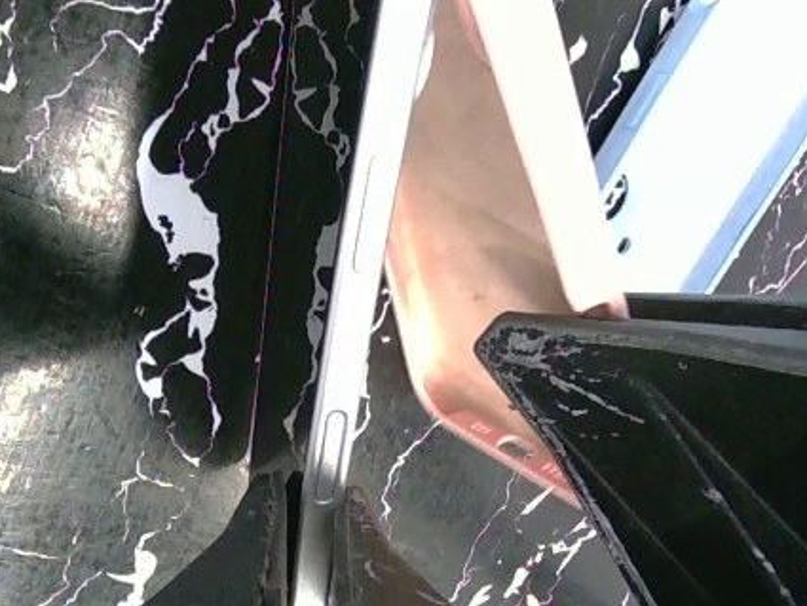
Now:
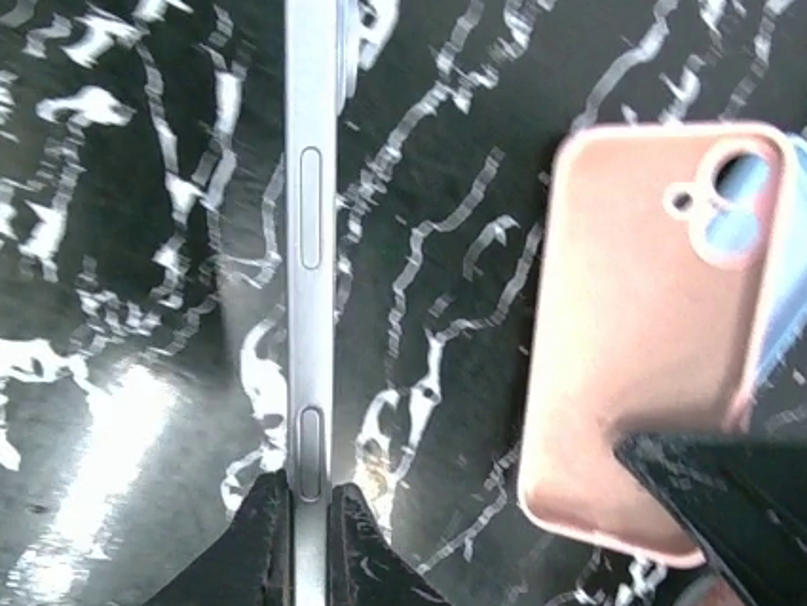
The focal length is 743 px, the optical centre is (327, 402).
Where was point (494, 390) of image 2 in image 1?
hidden
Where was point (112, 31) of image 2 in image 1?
out of view
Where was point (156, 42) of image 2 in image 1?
out of view
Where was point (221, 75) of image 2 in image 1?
out of view
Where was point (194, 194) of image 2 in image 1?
out of view
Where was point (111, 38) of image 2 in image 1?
out of view
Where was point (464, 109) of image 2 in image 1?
out of view
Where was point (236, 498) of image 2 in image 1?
[153, 383]
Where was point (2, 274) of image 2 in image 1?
out of view
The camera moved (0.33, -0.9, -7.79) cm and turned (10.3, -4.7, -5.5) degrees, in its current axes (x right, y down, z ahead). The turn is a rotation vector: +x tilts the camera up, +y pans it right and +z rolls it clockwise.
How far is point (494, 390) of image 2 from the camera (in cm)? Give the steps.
Match in image 1: hidden, so can't triangulate
Estimated depth ≈ 29.3 cm
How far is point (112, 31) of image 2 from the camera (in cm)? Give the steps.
Match in image 1: out of view, so can't triangulate
Estimated depth ≈ 20.8 cm
